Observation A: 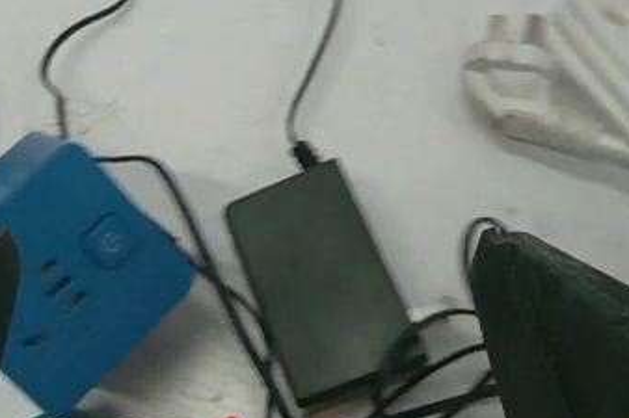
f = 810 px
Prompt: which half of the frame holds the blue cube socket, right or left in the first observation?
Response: Left

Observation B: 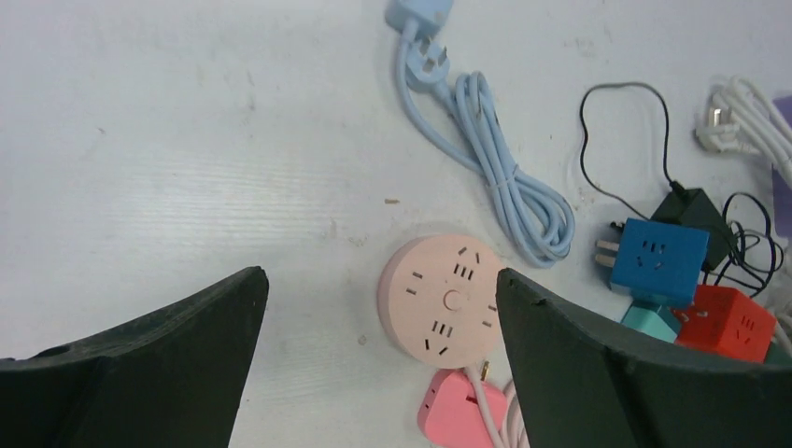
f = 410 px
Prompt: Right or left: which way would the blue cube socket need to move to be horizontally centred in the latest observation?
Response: Left

